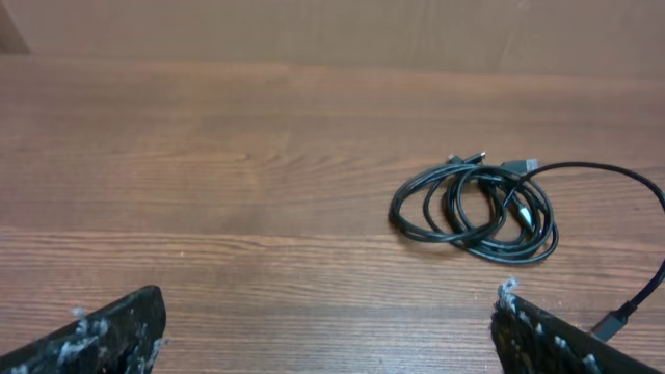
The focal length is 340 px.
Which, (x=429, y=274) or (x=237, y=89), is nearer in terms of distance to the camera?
(x=429, y=274)

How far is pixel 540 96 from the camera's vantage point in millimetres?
543

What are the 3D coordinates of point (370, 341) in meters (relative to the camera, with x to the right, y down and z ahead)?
(0.028, 0.117, 0.256)

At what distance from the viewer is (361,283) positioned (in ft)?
0.955

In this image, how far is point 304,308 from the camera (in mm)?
273

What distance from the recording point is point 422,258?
312 mm

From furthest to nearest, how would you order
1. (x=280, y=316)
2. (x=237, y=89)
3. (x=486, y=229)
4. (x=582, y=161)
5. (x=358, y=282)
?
(x=237, y=89) → (x=582, y=161) → (x=486, y=229) → (x=358, y=282) → (x=280, y=316)

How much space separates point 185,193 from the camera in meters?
0.359

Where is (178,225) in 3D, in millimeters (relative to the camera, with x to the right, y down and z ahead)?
(-151, 37, 327)

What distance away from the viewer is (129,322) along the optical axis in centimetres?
7.9

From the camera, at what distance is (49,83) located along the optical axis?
51.9 cm

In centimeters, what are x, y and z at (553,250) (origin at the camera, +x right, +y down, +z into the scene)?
(21.1, 6.1, 32.2)

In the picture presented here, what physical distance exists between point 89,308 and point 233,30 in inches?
18.20

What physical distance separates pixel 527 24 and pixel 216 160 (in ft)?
1.765

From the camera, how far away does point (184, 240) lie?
1.035 ft

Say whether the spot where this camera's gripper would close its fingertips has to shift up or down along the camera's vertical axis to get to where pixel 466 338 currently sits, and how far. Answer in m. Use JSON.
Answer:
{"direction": "down", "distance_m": 0.083}

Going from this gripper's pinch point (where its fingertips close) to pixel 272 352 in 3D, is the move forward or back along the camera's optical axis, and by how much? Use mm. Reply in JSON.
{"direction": "forward", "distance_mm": 152}

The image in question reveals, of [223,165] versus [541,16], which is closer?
[223,165]

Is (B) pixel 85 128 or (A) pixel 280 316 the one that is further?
(B) pixel 85 128

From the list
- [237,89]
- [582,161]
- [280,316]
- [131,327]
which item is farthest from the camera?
[237,89]

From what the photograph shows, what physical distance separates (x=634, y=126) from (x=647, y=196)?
167mm

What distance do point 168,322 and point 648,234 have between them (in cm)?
46.1

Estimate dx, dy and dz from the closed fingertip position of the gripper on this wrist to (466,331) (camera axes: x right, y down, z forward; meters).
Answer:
(0.105, 0.080, 0.168)

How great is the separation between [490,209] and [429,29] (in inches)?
13.69

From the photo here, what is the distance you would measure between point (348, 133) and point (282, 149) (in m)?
0.092

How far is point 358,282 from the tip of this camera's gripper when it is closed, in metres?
0.204

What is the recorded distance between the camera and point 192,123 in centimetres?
45.4
